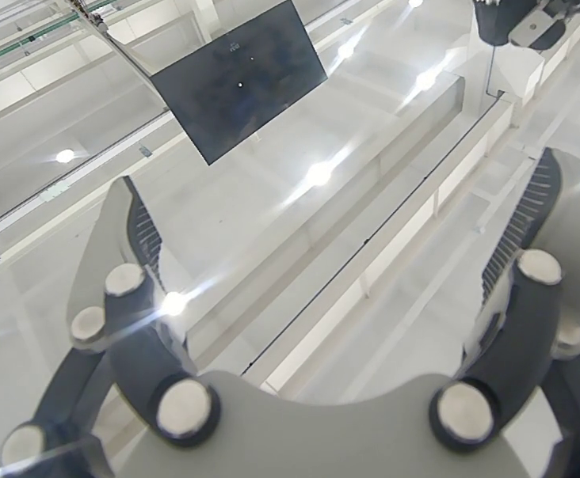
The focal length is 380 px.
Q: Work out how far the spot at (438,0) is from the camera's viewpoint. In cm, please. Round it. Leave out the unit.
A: 657
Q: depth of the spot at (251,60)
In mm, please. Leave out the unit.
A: 2929
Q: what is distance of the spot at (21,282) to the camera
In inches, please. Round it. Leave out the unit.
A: 200
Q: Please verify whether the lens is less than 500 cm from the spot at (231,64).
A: Yes.
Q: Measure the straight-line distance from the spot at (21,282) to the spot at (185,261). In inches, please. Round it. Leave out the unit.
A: 80
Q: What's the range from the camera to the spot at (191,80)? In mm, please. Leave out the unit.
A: 2782
